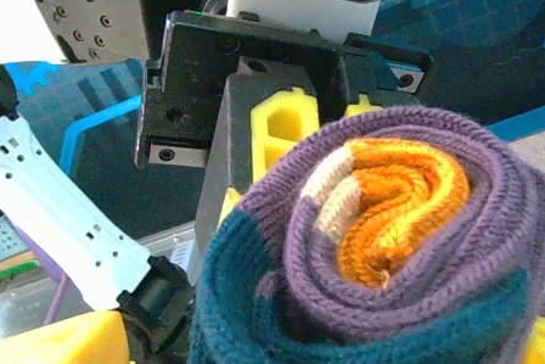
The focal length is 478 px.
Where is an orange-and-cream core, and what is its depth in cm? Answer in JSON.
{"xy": [397, 208], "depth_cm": 7.5}
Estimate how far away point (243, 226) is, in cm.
7.5
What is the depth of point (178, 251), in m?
0.773
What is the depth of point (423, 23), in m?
0.675
